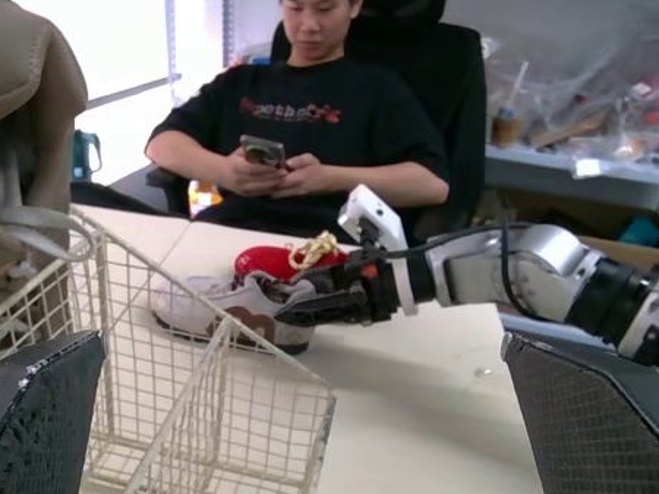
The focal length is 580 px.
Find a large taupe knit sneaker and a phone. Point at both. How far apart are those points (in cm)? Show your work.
Large taupe knit sneaker: at (5, 63), depth ≈ 21.0 cm
Phone: at (261, 151), depth ≈ 103.0 cm
Offset in the image plane ≈ 21.7 cm
Depth offset = 103.0 - 21.0 = 82.0 cm
Total distance = sqrt(offset in the image plane^2 + depth offset^2) = sqrt(21.7^2 + 82.0^2) = 84.8 cm
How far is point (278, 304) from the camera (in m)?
0.521
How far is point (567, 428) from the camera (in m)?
0.082
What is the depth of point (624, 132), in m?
1.405
